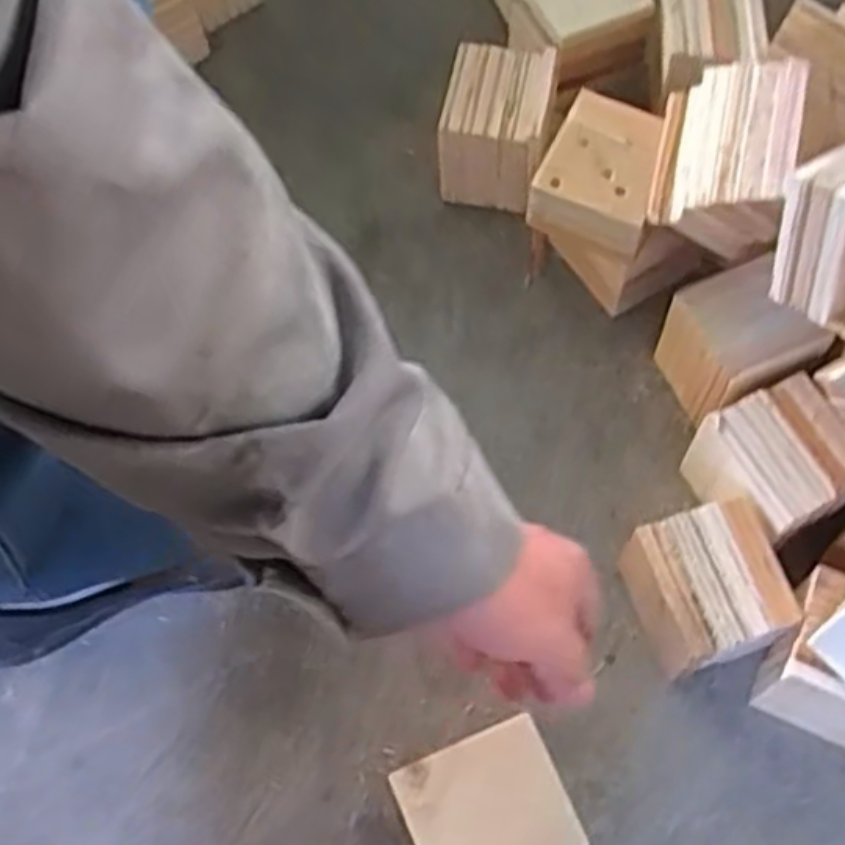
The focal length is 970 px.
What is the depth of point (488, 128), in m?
0.76
